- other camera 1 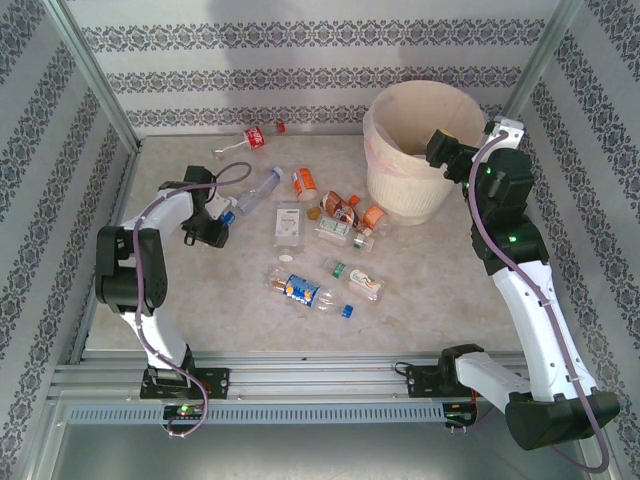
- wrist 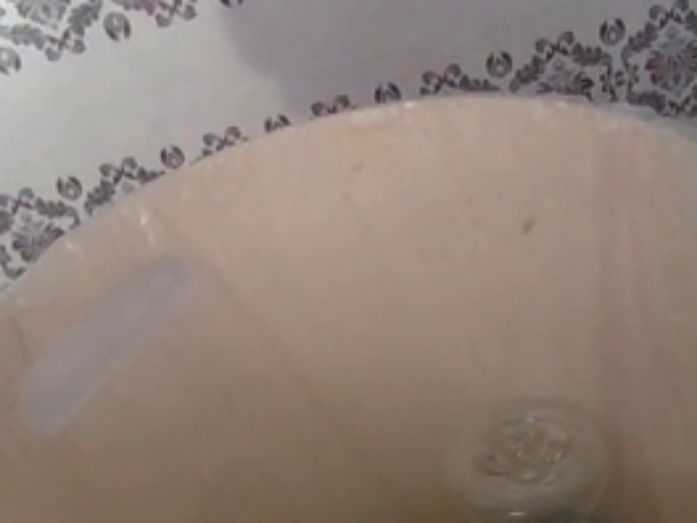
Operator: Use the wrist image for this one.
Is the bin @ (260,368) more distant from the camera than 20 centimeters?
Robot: yes
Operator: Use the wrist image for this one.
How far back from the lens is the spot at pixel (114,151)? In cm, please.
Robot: ~54.7 centimeters
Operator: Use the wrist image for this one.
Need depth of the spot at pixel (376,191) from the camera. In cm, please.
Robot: ~40.4 centimeters
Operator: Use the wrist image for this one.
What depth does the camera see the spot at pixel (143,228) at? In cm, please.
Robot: ~38.8 centimeters
